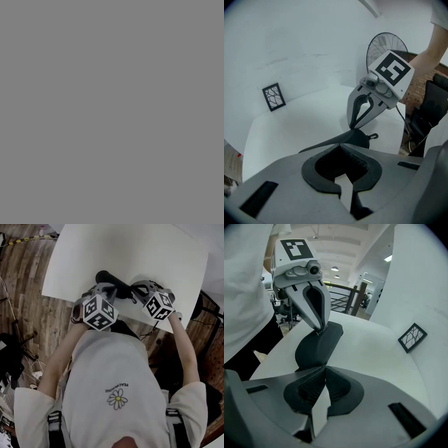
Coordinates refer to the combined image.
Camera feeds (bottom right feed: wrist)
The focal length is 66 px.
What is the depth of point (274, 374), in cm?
10.8
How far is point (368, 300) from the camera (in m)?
4.002
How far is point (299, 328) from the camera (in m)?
0.242
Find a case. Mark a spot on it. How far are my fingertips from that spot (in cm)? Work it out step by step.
Where the fingertips would meet: at (322, 365), depth ≈ 10.7 cm
Case: at (317, 346), depth ≈ 13.0 cm
Forward = object depth − fingertip depth = 13.0 − 10.7 = 2.3 cm
Right of the fingertips ≈ -1.1 cm
Down from the fingertips ≈ -2.9 cm
Distance = √(forward² + right² + down²) = √(2.3² + (-1.1)² + (-2.9)²) = 3.9 cm
